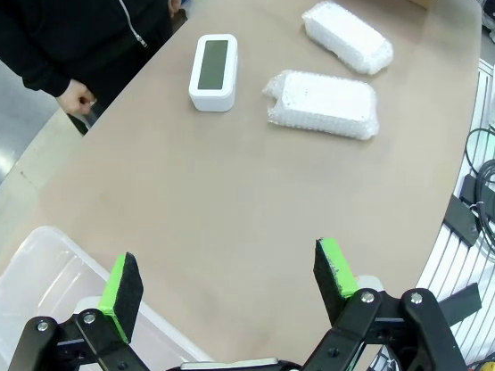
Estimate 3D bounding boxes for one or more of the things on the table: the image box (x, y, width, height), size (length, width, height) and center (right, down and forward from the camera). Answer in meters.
1. bubble wrapped package: [264, 70, 115, 70], [0.181, 0.085, 0.053], [0.119, -0.121, 0.491] m
2. bubble wrapped package: [302, 1, 91, 74], [0.168, 0.087, 0.053], [0.188, -0.257, 0.533] m
3. white digital device: [189, 34, 49, 77], [0.140, 0.073, 0.046], [-0.049, -0.189, 0.525] m

